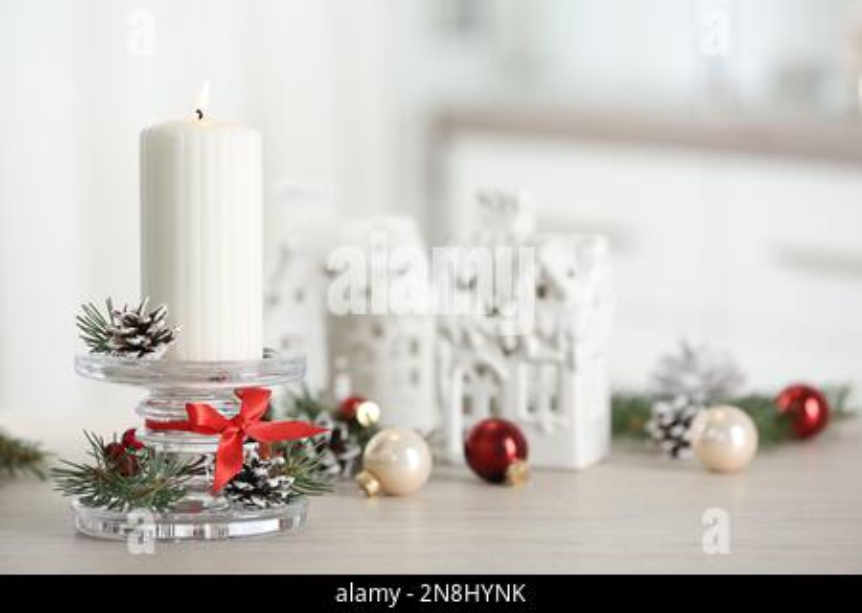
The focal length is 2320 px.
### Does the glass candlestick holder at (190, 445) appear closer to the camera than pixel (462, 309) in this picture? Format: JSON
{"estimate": true}

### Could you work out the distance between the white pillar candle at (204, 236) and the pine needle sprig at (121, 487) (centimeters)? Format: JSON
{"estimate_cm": 15.1}

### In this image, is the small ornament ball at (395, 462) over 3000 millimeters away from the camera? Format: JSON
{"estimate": false}

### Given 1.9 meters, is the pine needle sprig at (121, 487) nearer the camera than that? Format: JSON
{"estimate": true}

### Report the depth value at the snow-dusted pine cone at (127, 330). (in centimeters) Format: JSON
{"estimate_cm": 132.1}

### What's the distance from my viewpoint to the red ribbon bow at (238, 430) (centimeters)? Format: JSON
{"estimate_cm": 133.6}

